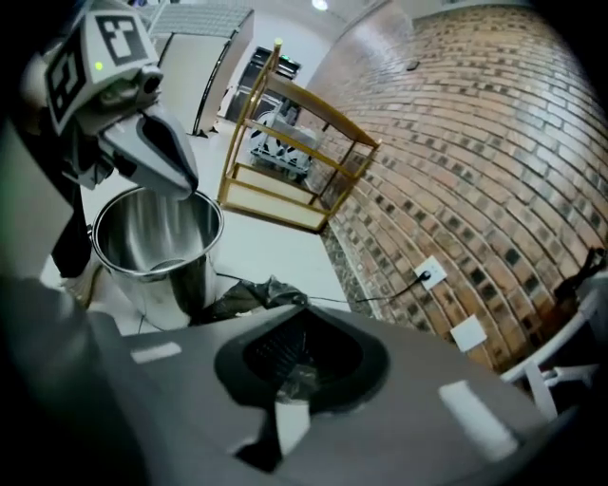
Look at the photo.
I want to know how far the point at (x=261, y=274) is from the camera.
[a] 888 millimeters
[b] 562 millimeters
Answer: b
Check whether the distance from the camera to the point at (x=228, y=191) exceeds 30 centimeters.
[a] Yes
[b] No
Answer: a
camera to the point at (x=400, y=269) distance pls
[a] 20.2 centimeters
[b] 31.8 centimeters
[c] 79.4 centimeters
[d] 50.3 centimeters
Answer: d
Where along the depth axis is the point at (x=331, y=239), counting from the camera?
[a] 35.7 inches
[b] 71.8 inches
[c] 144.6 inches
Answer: a
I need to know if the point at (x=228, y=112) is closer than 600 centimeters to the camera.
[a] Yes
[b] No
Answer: a
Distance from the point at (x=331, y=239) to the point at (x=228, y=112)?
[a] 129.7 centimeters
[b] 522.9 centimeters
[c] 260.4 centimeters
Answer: b
